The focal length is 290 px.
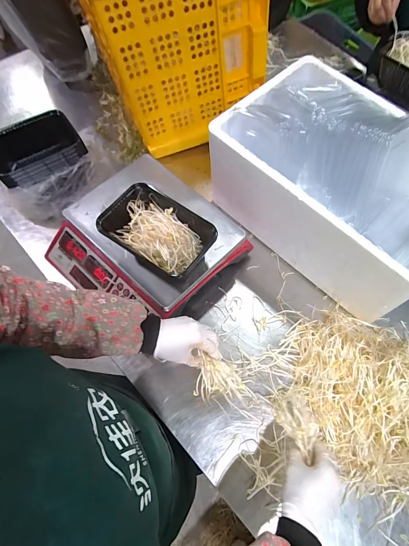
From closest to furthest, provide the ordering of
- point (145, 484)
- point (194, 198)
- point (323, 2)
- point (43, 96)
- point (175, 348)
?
point (145, 484)
point (175, 348)
point (194, 198)
point (43, 96)
point (323, 2)

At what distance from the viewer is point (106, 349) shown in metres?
0.421

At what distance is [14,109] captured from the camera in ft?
3.236

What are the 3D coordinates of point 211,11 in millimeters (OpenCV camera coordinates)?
(24, -473, 608)

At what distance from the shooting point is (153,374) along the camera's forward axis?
0.567 metres

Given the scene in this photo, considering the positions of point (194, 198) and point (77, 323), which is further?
point (194, 198)

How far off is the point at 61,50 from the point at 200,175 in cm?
49.0

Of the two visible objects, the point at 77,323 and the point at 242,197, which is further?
the point at 242,197

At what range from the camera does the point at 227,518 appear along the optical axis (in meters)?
1.026

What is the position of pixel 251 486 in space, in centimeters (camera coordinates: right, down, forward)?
(8.4, 38.0, 45.2)

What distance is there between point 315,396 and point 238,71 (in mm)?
715

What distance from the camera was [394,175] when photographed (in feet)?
2.050

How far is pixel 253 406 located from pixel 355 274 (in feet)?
1.021

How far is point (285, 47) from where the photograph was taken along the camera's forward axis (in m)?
1.035

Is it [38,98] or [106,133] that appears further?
[38,98]

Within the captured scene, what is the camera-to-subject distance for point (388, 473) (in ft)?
1.356

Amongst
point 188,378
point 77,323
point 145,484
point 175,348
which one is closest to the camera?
point 145,484

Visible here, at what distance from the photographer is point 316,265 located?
1.852ft

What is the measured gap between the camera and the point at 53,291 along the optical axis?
1.346 feet

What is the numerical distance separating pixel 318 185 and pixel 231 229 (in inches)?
10.76

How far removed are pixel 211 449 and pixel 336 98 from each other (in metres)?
0.729

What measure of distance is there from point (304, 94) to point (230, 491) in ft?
2.537

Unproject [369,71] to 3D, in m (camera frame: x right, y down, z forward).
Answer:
(0.551, -0.647, 0.968)
